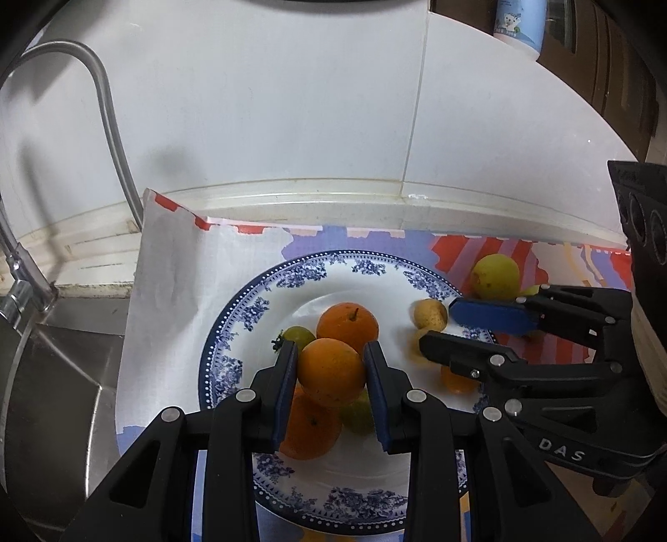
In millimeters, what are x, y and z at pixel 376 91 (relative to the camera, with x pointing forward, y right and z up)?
(173, 40, 166)

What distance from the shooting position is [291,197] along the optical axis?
0.786 feet

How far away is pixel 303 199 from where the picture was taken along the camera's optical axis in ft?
0.787

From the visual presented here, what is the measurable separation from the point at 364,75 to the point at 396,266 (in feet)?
0.572

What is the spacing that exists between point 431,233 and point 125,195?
0.289 metres

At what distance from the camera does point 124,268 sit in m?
0.228

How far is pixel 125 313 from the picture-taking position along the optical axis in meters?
0.206

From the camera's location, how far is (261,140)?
20.0 centimetres

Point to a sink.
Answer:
(51, 374)

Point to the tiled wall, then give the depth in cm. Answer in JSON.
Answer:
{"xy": [292, 103], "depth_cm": 17.8}

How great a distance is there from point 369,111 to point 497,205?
0.647 ft

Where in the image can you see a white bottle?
(520, 21)

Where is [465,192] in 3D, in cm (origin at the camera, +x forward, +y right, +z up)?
(25.3, 15.6, 10.5)

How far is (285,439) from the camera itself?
10.7 cm

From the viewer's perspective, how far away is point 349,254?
0.232m

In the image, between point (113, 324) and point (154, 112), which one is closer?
point (154, 112)

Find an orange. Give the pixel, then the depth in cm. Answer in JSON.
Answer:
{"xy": [331, 372], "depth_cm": 10.0}

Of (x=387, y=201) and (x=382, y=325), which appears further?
(x=387, y=201)

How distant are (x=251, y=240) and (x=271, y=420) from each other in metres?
0.185

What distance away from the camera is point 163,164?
19.8cm

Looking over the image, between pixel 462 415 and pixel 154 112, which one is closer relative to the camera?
pixel 462 415

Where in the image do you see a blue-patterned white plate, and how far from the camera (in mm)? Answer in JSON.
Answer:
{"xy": [249, 317], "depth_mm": 183}
